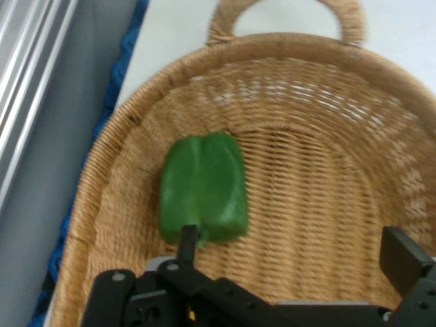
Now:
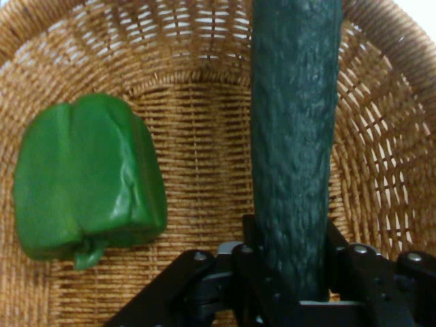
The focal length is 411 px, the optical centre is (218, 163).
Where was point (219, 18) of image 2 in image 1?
[309, 88]
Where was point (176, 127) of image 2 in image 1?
[261, 160]
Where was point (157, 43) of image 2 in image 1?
[258, 98]
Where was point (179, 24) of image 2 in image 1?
[278, 87]
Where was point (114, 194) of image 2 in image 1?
[226, 204]
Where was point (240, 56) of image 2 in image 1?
[319, 116]
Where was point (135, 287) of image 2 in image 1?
[215, 272]
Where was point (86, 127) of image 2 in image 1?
[212, 156]
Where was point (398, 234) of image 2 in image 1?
hidden
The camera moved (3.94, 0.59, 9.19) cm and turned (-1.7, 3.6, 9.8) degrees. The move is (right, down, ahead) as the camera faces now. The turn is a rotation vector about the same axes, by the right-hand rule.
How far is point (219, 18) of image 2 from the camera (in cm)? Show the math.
Match in image 1: (309, 88)
Lens distortion: small
Corrected for the turn = (309, 88) rotated by (1.7, -3.6, -9.8) degrees = (268, 64)
Shift in x = 268 - 219 = 49 px
Pixels from centre = 268 - 218 = 50 px
Depth = (focal length * move right - pixels from centre * move ahead) / shift = (411 * 3.94 - 50 * 9.19) / 49 = (1619.34 - 459.5) / 49 = 1159.84 / 49 = 23.7 cm
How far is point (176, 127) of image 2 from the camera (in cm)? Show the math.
Match in image 1: (261, 160)
Lens distortion: small
Corrected for the turn = (261, 160) rotated by (1.7, -3.6, -9.8) degrees = (233, 143)
Shift in x = 233 - 176 = 57 px
Pixels from centre = 233 - 218 = 15 px
Depth = (focal length * move right - pixels from centre * move ahead) / shift = (411 * 3.94 - 15 * 9.19) / 57 = (1619.34 - 137.85) / 57 = 1481.49 / 57 = 26.0 cm
